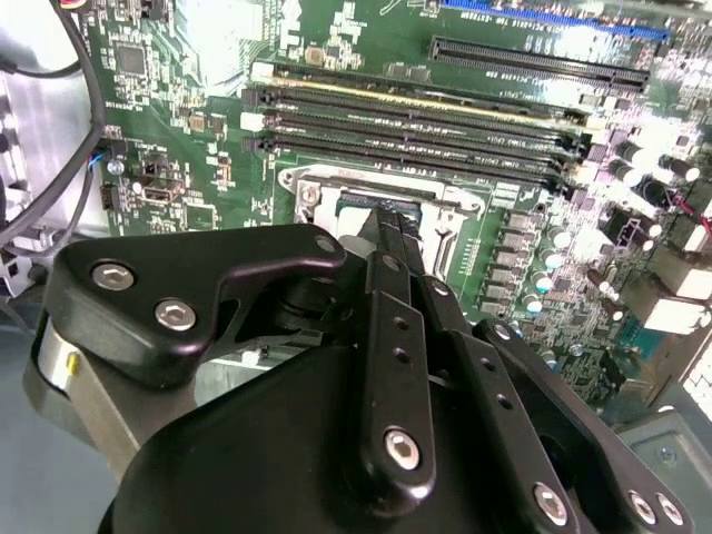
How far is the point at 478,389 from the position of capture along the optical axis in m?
0.082

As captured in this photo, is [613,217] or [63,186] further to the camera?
[613,217]

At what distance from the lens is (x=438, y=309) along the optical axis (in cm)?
11.2

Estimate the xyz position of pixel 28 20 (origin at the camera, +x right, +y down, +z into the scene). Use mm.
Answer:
(-151, -113, 203)

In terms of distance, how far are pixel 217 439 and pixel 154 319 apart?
0.86 inches

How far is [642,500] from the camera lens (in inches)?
3.05

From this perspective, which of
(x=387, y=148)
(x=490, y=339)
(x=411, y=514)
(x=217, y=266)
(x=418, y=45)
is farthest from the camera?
(x=387, y=148)

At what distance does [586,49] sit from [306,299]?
165mm

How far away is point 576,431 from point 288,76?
0.164m

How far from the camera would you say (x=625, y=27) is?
17.6cm

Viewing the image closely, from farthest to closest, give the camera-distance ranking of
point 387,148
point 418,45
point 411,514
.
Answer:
point 387,148 > point 418,45 > point 411,514

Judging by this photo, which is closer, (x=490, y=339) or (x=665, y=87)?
(x=490, y=339)

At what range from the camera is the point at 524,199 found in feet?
0.710

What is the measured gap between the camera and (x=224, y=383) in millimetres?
261

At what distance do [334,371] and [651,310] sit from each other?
19.5cm

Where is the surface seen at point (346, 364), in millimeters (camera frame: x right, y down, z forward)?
(-1, 19, 85)

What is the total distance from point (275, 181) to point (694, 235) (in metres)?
0.200

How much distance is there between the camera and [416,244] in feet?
0.482

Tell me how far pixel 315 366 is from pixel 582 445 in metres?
0.058

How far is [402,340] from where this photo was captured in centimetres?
8.6

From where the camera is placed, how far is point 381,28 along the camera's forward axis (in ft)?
0.604

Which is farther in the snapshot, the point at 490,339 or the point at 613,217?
the point at 613,217

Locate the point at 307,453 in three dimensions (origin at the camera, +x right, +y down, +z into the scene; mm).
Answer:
(-7, 28, 64)
